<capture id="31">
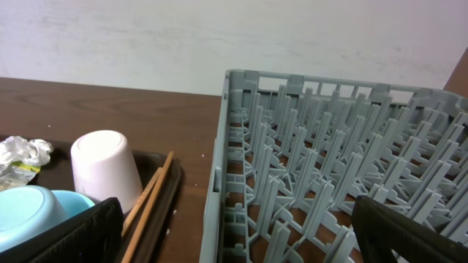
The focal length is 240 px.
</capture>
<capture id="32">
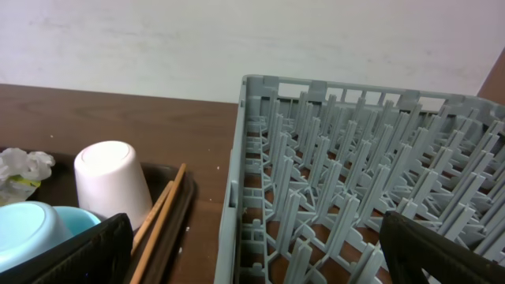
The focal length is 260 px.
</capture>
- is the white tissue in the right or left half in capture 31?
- left
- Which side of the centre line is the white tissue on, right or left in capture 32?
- left
